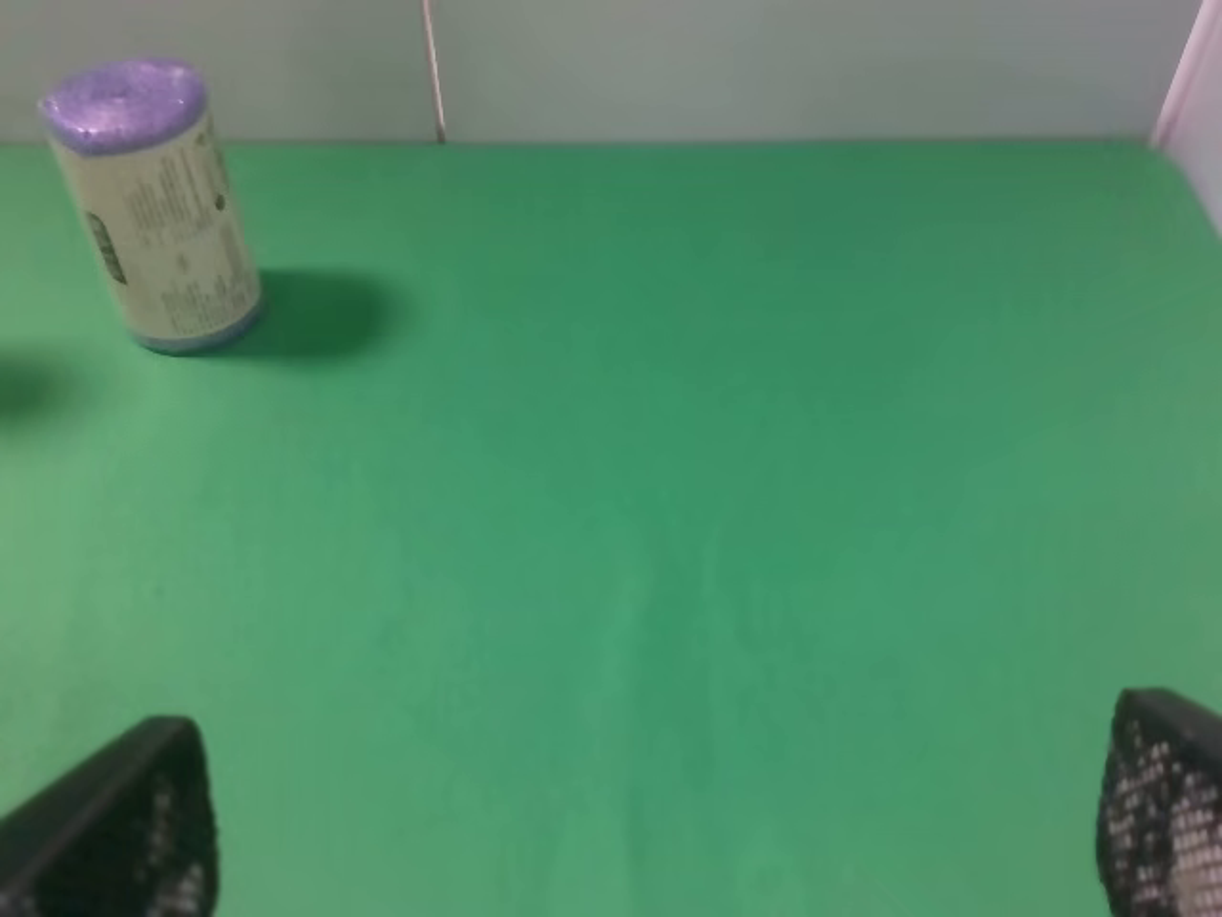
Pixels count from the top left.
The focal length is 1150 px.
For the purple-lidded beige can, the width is 0.058 meters.
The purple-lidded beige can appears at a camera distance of 0.435 meters.
